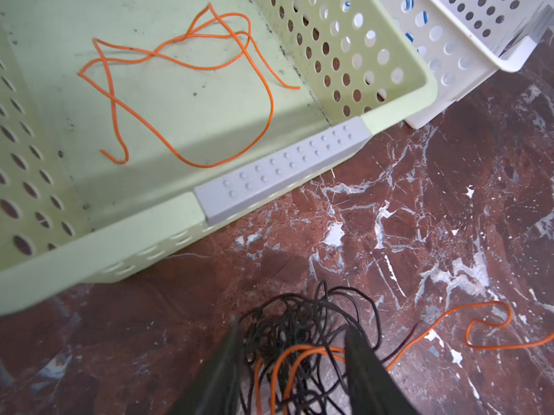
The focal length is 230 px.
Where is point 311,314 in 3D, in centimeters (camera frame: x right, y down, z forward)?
(2.3, 6.5, 15.1)

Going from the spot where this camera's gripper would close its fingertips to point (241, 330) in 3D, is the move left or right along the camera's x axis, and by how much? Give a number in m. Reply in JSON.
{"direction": "left", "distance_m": 0.028}

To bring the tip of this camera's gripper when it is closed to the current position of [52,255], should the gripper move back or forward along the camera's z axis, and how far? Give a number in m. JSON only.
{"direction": "back", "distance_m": 0.026}

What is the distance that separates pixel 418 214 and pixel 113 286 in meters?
0.230

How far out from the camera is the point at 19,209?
10.1 centimetres

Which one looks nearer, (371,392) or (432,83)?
(371,392)

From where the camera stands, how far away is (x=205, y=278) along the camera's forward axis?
151 mm

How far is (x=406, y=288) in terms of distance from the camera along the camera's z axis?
0.574 ft

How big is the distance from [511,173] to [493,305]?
0.148 metres

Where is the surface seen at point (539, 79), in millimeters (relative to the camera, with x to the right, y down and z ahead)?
(388, -177, 314)

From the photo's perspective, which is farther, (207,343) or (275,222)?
(275,222)

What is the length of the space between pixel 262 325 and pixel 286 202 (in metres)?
0.080

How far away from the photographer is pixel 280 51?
0.219 metres

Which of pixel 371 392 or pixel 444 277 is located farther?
pixel 444 277

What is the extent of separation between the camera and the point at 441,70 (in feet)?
0.578

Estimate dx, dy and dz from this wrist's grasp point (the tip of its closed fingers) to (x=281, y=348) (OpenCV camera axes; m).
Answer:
(-0.003, 0.026, 0.041)

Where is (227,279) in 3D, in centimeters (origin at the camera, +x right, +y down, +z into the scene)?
(-3.1, 4.3, 15.4)

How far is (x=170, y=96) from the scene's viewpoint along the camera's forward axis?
7.15 inches

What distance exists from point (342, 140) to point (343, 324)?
0.395 ft

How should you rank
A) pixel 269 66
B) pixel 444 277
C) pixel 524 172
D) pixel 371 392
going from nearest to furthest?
pixel 371 392 < pixel 444 277 < pixel 269 66 < pixel 524 172

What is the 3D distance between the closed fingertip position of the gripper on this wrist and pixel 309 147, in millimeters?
74

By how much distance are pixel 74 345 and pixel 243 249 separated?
3.86 inches

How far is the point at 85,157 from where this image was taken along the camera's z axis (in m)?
0.156

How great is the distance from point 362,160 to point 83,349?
22.1 cm

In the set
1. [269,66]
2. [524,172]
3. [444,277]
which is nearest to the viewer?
[444,277]

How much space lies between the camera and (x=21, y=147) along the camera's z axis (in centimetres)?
12.3

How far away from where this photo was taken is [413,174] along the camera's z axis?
211 mm
